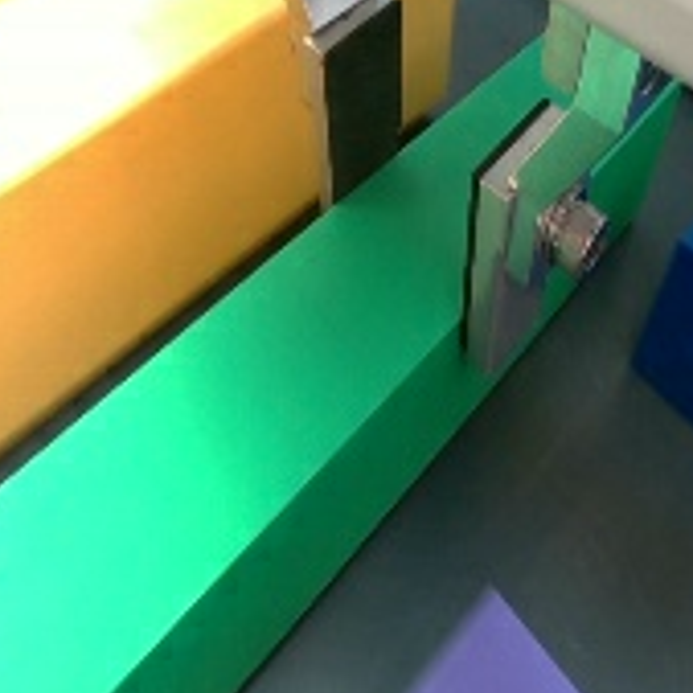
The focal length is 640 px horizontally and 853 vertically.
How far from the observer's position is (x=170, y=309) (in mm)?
182

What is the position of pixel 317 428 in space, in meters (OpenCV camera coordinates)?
(-0.006, 0.013, 0.130)

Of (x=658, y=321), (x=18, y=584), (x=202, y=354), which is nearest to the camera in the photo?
(x=18, y=584)

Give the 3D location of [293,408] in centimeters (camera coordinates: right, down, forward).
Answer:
(-1.1, 1.0, 13.3)

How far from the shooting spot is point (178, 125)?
6.18 inches

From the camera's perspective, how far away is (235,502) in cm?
12.2

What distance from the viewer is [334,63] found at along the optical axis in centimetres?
14.5

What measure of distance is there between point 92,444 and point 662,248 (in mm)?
169

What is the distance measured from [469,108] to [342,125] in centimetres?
4.7

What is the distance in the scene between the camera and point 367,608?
14.3 centimetres

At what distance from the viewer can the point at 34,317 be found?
0.153m

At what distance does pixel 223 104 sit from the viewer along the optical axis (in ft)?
0.536

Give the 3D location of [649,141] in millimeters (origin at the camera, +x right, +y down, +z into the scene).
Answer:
(93, -47, 192)

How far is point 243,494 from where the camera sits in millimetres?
123

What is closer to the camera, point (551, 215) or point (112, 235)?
point (551, 215)

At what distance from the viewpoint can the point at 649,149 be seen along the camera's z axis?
19.6 cm

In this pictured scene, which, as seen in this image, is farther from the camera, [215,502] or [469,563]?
[469,563]

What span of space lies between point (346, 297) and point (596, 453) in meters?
0.073

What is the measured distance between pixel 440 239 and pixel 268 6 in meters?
0.061

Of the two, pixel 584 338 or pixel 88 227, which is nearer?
pixel 88 227

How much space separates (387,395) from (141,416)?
50 millimetres

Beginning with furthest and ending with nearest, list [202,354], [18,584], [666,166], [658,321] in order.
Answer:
[666,166]
[658,321]
[202,354]
[18,584]

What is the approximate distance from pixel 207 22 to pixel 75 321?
0.063 m
